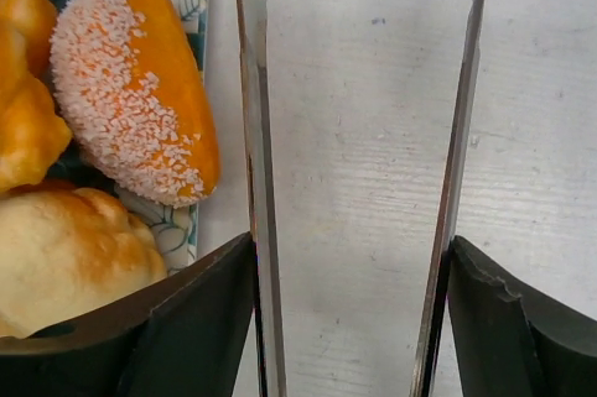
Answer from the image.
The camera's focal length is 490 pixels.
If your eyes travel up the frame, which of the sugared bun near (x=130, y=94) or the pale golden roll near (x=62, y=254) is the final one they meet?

the sugared bun

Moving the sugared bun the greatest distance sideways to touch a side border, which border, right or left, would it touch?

right

